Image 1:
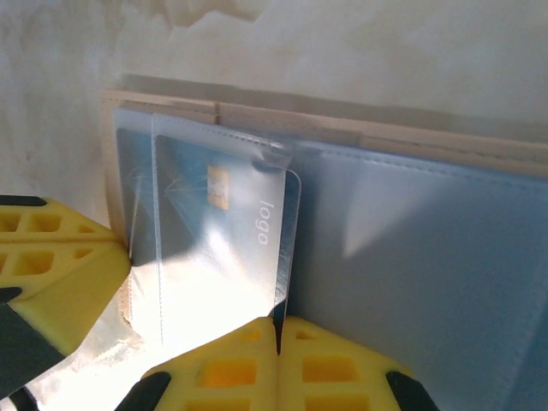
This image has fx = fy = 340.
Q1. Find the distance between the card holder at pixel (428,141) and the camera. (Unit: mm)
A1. Roughly 74 mm

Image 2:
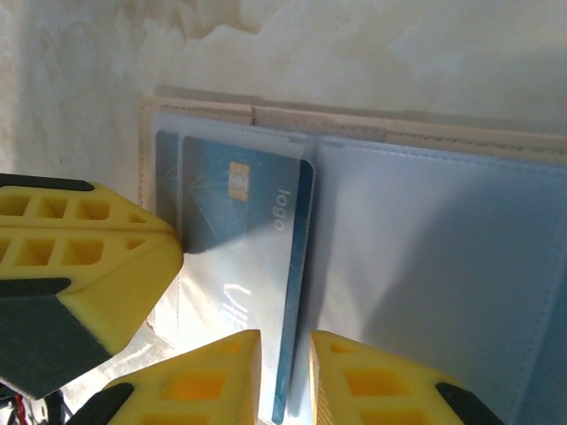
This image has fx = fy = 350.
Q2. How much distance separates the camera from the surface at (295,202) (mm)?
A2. Roughly 99 mm

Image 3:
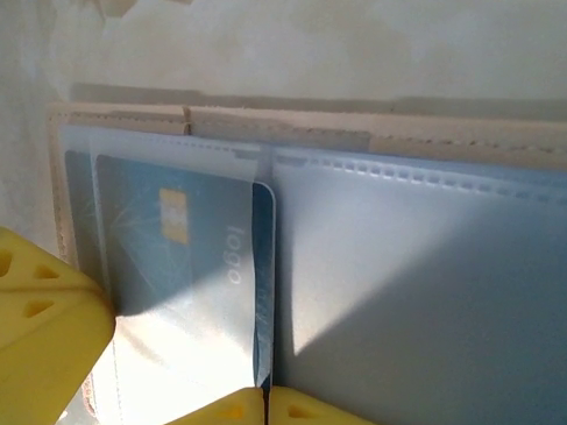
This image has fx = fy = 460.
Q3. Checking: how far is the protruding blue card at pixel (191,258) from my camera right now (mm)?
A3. Roughly 109 mm

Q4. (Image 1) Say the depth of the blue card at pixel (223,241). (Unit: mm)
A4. Roughly 106 mm

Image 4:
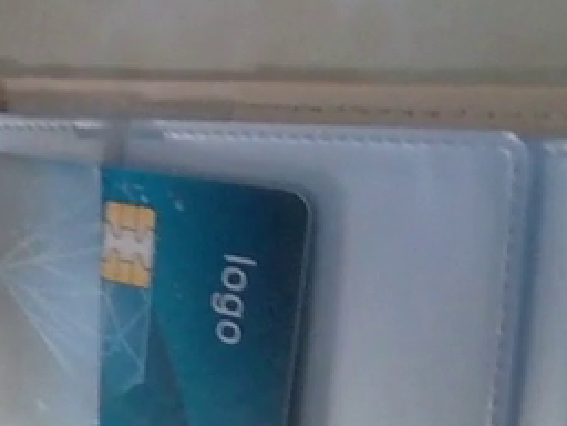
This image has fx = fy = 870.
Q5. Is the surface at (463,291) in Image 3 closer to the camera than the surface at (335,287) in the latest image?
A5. Yes

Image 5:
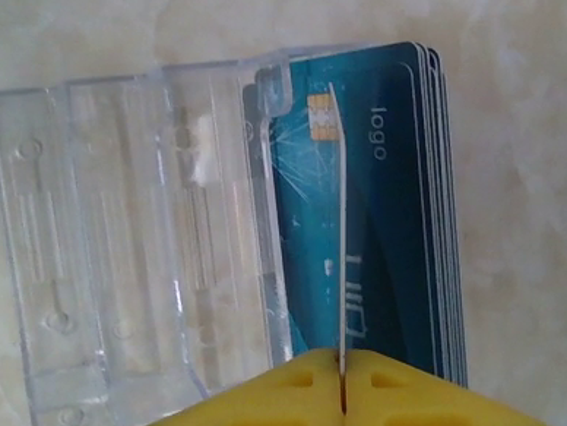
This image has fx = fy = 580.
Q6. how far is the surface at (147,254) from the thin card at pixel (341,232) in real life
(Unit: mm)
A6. Roughly 111 mm

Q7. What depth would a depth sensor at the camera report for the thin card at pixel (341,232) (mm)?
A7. Roughly 132 mm

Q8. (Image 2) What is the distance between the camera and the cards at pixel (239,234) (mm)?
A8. Roughly 114 mm

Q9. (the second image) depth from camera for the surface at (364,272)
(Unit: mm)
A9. Roughly 92 mm

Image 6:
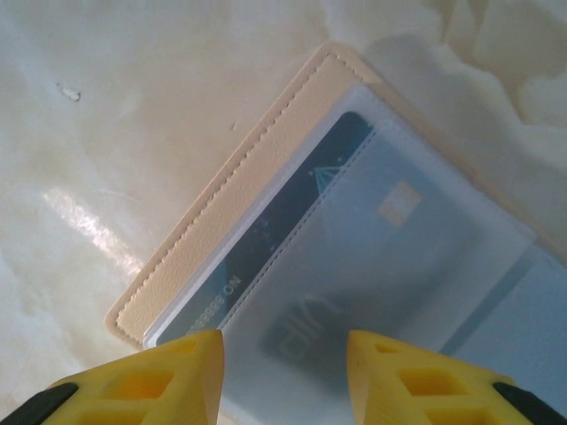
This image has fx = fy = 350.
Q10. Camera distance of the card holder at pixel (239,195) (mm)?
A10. Roughly 104 mm

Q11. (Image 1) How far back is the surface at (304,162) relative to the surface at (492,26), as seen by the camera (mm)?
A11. Roughly 23 mm

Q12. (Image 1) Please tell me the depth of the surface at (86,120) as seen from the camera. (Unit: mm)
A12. Roughly 151 mm

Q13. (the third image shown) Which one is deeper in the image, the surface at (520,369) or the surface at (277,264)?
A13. The surface at (277,264)

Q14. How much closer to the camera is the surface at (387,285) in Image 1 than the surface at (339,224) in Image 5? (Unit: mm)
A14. 53 mm

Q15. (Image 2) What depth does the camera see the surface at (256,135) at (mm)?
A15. Roughly 106 mm

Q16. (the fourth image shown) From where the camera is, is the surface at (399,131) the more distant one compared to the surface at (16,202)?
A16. No

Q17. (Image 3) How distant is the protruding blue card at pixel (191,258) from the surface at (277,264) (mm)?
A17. Roughly 26 mm

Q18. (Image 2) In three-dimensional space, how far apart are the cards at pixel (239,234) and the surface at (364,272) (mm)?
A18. Roughly 43 mm

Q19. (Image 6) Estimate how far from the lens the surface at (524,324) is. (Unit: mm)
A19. Roughly 104 mm

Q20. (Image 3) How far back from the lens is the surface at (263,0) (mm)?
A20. Roughly 85 mm

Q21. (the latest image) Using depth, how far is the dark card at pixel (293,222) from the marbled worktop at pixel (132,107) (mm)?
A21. Roughly 57 mm

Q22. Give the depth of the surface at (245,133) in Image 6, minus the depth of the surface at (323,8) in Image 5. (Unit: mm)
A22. -122 mm

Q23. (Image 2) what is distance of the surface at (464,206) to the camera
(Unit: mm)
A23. Roughly 76 mm

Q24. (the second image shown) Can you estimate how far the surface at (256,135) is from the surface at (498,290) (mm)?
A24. Roughly 75 mm

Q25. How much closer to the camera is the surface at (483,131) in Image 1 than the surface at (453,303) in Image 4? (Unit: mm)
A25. 38 mm

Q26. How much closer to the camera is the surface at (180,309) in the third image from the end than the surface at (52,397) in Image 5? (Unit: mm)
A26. 106 mm

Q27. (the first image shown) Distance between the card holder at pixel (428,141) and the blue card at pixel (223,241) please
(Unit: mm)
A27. Roughly 64 mm

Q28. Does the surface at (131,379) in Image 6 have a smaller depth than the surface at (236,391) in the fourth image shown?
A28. Yes

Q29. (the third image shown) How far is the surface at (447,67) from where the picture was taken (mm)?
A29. Roughly 66 mm

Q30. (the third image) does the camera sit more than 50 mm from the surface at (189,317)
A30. Yes

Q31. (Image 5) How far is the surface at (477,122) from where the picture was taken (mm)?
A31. Roughly 250 mm

